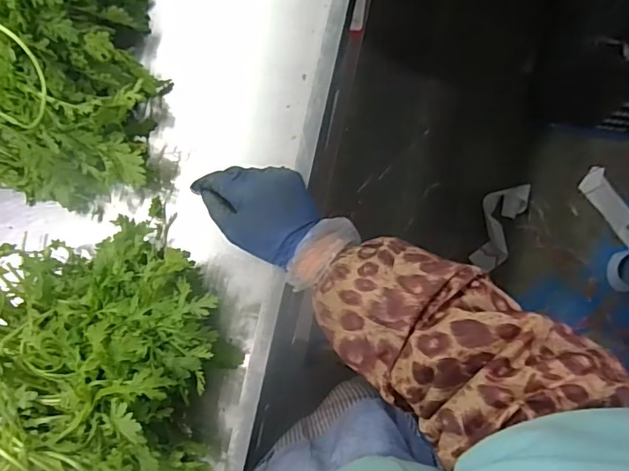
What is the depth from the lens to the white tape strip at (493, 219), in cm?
124.0
